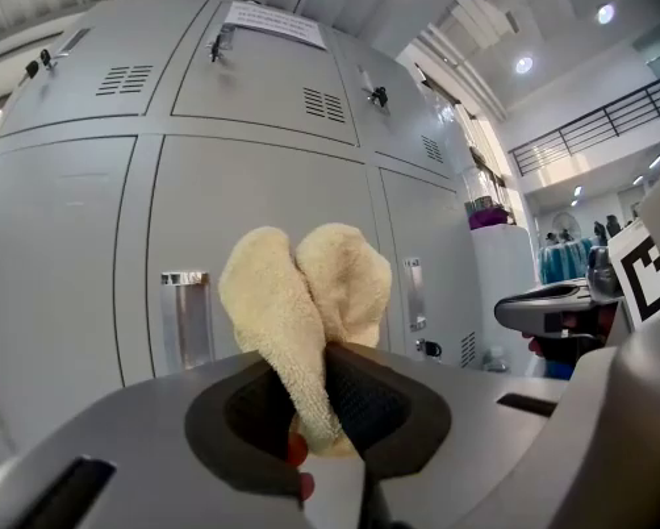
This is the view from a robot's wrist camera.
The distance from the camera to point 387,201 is 28 cm.
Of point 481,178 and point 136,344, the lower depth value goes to point 136,344.
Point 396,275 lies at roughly 27 cm from the camera.
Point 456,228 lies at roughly 39 cm from the camera.
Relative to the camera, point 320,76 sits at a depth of 26 cm.
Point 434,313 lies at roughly 31 cm from the camera.
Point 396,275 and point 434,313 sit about 11 cm from each other.
